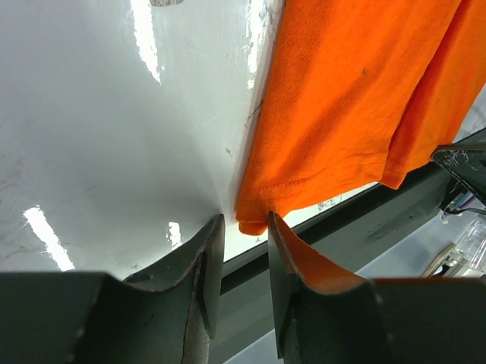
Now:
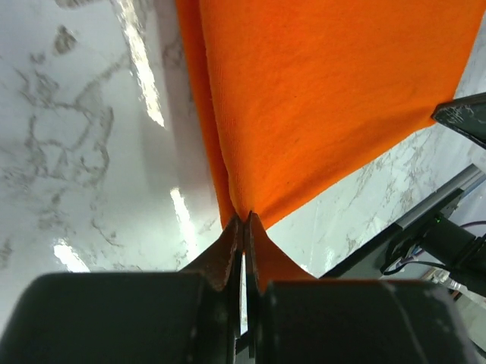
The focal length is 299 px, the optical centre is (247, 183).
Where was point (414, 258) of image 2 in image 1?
[469, 205]
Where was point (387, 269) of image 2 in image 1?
[448, 207]
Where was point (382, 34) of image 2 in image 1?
out of view
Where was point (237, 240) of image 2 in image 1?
on the gripper
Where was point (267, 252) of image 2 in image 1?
on the gripper
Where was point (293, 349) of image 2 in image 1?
on the gripper
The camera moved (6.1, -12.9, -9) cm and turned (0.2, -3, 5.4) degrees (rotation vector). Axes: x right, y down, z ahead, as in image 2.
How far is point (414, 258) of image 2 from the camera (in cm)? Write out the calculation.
In image 1: (469, 205)
Lens distortion: small
Corrected for the turn = (469, 205) rotated by (-0.2, 3, -5.4) degrees = (496, 184)
Shift in x = 496 − 414 = 82 px
Pixels from centre = 496 − 247 = 249 px
Depth = (focal length × move right − pixels from centre × move ahead) ÷ shift = (299 × 6.1 − 249 × (-9)) ÷ 82 = (1823.9 − (-2241)) ÷ 82 = 4064.9 ÷ 82 = 49.6 cm
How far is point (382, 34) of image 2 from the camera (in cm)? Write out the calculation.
In image 1: out of view, so can't triangulate
Estimated depth ≈ 16.8 cm
